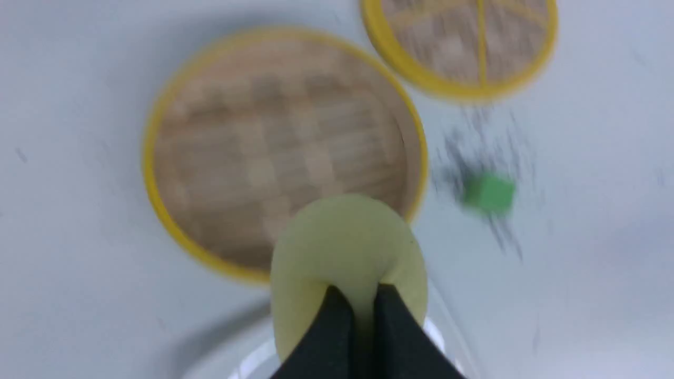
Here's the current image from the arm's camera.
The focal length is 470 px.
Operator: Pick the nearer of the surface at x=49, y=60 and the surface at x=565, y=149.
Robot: The surface at x=49, y=60 is closest.
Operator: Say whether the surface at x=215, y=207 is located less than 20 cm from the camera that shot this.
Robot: no
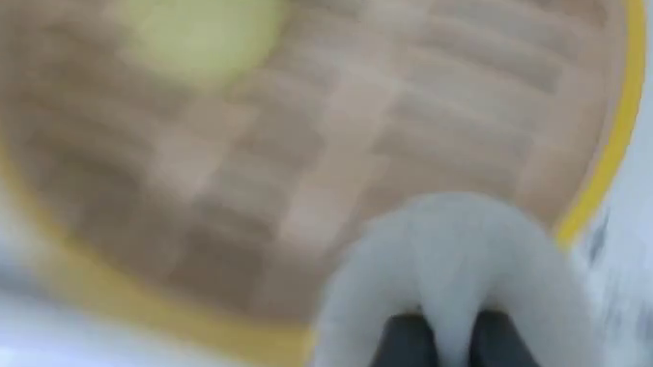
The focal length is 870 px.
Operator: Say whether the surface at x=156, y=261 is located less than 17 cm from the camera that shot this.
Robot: no
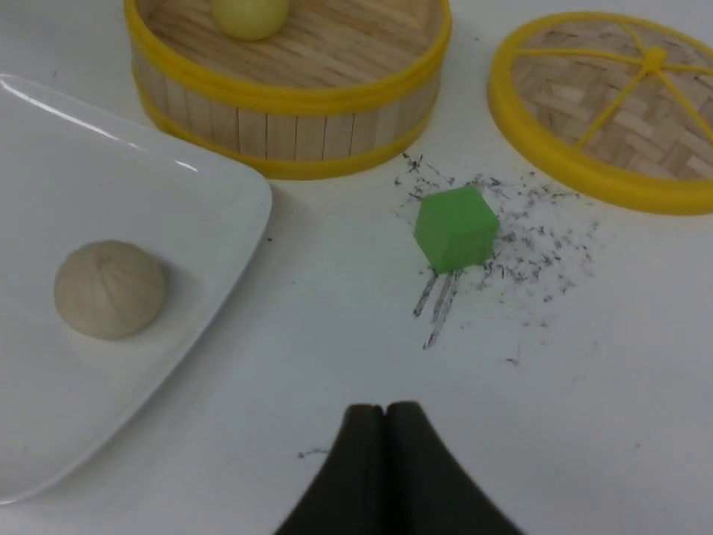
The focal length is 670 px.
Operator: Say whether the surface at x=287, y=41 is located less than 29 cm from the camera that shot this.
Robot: no
